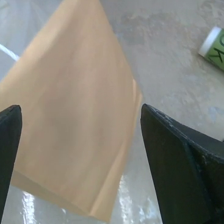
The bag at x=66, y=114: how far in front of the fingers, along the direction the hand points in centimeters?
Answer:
About 3.5 cm along the axis.
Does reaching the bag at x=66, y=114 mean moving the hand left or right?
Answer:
Easy: left.
